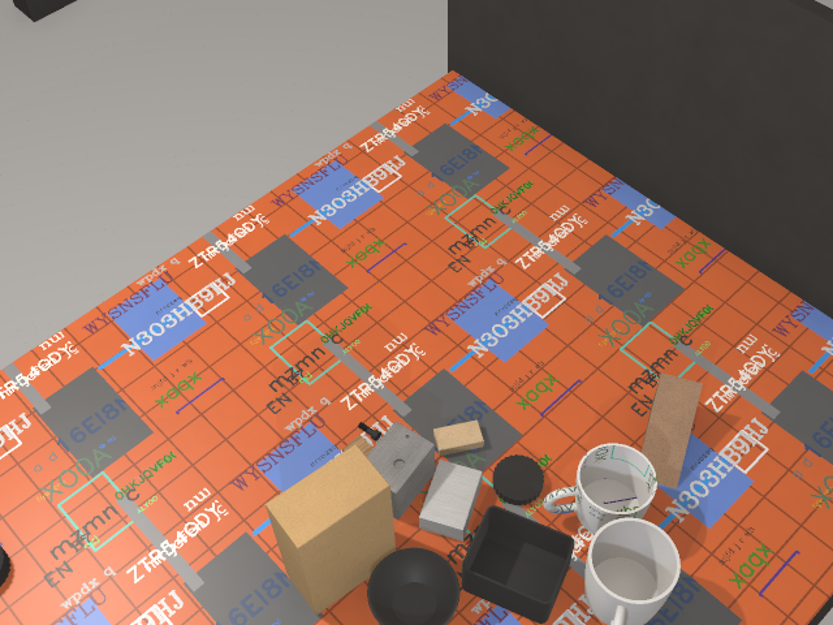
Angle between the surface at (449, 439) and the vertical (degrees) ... 90
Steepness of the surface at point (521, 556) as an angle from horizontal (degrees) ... 0
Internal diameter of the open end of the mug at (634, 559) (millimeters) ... 85
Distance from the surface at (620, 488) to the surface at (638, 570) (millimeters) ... 102
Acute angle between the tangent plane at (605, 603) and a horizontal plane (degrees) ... 87
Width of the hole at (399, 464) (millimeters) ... 13
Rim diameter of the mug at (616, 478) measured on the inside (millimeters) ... 80
